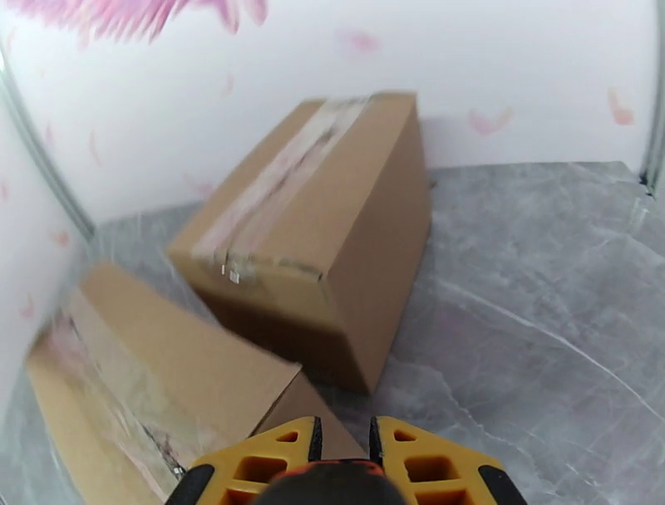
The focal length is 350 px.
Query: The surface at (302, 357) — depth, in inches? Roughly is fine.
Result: 11 inches from the camera.
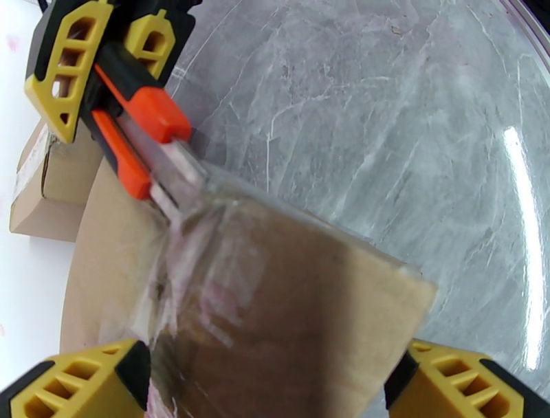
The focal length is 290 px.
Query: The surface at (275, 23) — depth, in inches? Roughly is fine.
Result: 11 inches from the camera.
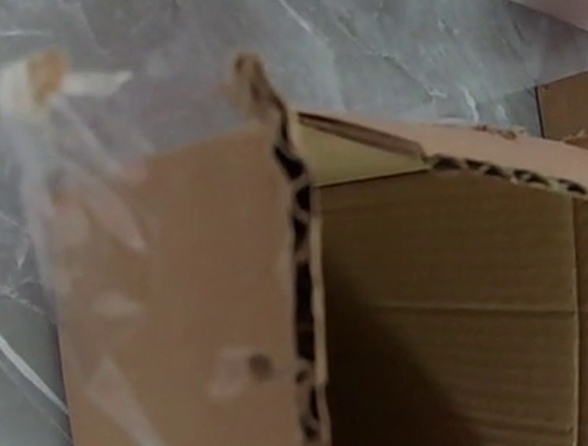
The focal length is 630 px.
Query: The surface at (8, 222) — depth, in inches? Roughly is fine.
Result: 10 inches from the camera.
